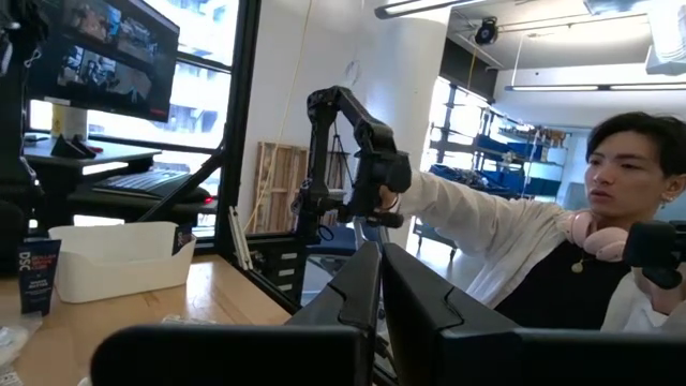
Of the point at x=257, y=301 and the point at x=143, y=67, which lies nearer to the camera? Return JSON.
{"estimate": "point at x=257, y=301"}
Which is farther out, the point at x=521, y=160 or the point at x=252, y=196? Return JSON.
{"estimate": "point at x=521, y=160"}
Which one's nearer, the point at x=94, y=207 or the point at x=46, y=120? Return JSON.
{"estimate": "point at x=94, y=207"}
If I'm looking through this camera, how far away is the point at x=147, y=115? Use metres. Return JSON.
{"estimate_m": 1.205}
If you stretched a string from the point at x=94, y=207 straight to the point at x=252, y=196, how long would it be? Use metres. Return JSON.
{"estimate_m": 2.656}
